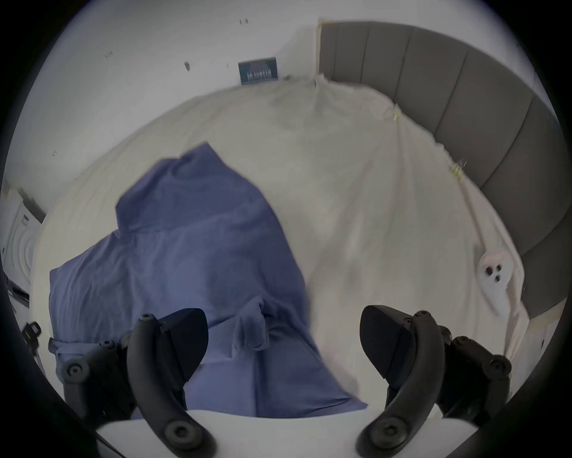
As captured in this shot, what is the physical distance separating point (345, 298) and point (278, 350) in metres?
0.08

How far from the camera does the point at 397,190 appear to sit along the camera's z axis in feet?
0.66

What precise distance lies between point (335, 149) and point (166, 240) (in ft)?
0.92

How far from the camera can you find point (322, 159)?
236 millimetres

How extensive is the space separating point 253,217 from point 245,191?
0.142 ft

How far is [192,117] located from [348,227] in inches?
21.12

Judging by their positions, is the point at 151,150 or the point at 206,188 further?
the point at 151,150

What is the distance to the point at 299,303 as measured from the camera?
14.4cm

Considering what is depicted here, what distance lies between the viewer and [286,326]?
0.13 m

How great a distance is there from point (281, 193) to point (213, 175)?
0.11 metres

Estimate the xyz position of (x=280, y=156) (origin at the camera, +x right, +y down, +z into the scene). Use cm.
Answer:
(-0.9, -11.2, 24.4)

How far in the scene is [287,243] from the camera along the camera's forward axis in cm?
17.7

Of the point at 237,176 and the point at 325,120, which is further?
the point at 325,120

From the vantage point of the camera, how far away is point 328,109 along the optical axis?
1.087ft

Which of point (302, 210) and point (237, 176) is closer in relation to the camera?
point (302, 210)

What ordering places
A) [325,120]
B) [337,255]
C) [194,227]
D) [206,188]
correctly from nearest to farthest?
[337,255] → [194,227] → [206,188] → [325,120]

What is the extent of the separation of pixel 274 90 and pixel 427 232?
60.4cm

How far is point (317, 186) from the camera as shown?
0.691ft

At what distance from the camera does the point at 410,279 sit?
15.0 centimetres

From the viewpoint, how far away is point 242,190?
0.702 ft

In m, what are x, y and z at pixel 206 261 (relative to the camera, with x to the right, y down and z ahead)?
(-0.087, 0.034, 0.170)

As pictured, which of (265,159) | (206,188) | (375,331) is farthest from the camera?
(265,159)

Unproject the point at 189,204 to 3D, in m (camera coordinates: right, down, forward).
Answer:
(-0.129, -0.034, 0.201)
